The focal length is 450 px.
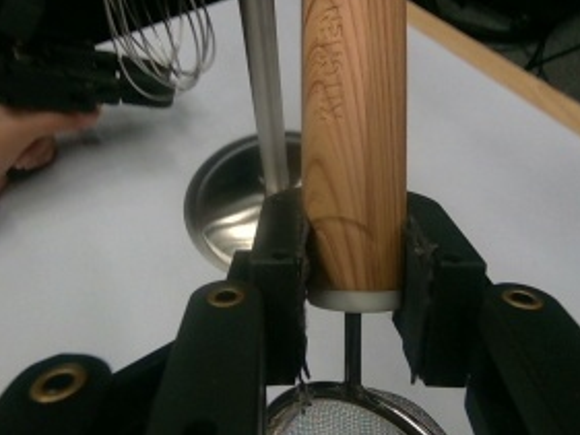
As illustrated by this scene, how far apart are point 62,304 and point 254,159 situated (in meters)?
0.18

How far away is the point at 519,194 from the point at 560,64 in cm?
137.0

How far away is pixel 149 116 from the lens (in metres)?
0.42

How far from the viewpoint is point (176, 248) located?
0.33 meters

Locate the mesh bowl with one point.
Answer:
(351, 427)

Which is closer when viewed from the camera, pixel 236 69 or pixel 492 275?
pixel 492 275

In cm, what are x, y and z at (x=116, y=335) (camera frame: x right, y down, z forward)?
(-11.3, 7.6, 29.6)

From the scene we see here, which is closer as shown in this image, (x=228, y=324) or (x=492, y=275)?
(x=228, y=324)

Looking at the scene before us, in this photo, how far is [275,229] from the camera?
87mm

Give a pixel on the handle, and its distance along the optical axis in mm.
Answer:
(353,116), 89 mm

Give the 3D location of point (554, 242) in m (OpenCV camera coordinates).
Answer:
(0.192, 0.018, 0.320)

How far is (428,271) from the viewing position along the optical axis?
0.245 ft

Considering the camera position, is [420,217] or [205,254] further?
[205,254]

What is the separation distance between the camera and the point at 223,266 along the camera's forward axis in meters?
0.32

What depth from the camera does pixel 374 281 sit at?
3.53 inches

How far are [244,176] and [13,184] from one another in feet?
0.64

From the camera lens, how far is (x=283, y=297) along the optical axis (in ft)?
0.25

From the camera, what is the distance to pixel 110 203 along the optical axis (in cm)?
36.0

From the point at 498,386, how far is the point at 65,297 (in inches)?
12.29
